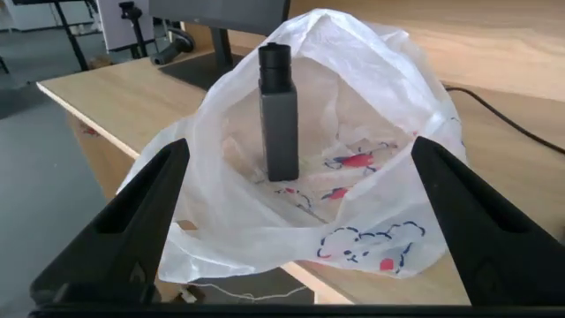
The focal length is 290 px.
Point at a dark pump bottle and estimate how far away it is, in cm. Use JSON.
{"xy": [279, 102], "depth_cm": 26.9}
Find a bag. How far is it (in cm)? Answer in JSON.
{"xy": [346, 217], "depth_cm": 22.0}
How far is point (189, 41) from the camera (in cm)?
80.7
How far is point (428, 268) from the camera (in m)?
0.23
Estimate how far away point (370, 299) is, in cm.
20.9
